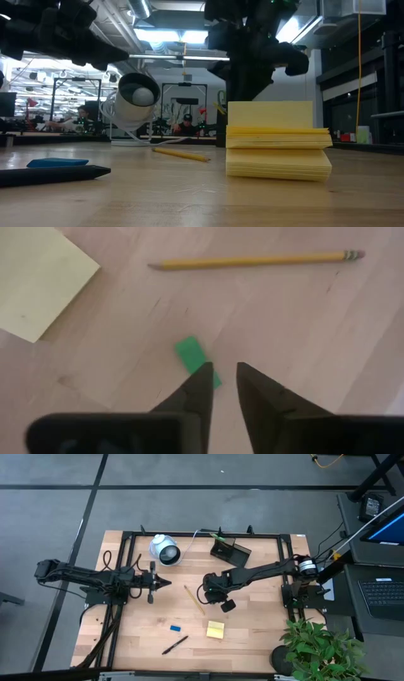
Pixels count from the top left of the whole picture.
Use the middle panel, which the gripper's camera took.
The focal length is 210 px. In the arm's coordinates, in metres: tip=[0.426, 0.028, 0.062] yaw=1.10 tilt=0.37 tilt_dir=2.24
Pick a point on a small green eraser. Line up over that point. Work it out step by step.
Small green eraser: pixel (192, 355)
Where the gripper would land: (201, 358)
Offset right in the picture ≈ -0.009 m
Offset up in the picture ≈ 0.004 m
Picture right, in the arm's axes = (cos(yaw), sin(yaw)) = (cos(1.10), sin(1.10)) = (0.454, 0.891)
Picture up, in the arm's axes = (-sin(yaw), cos(yaw)) = (-0.891, 0.454)
Move = offset right · picture right + offset up · picture up = -0.009 · (0.454, 0.891) + 0.004 · (-0.891, 0.454) = (-0.008, -0.006) m
New position = tip + move = (0.426, 0.028) + (-0.008, -0.006) = (0.418, 0.022) m
Length of the move = √((-0.008)² + (-0.006)²) = 0.010 m
Lined up before the move (within 0.02 m)? 0.010 < 0.02, so yes
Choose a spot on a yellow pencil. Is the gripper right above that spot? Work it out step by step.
Yellow pencil: pixel (252, 259)
Where the gripper would land: (201, 358)
Offset right in the picture ≈ 0.041 m
Offset up in the picture ≈ 0.083 m
Picture right, in the arm's axes = (cos(yaw), sin(yaw)) = (cos(1.10), sin(1.10)) = (0.454, 0.891)
Picture up, in the arm's axes = (-sin(yaw), cos(yaw)) = (-0.891, 0.454)
Move = offset right · picture right + offset up · picture up = 0.041 · (0.454, 0.891) + 0.083 · (-0.891, 0.454) = (-0.055, 0.074) m
New position = tip + move = (0.426, 0.028) + (-0.055, 0.074) = (0.371, 0.102) m
Length of the move = √((-0.055)² + 0.074²) = 0.092 m
Lined up (within 0.02 m)? 0.092 ≥ 0.02, so no
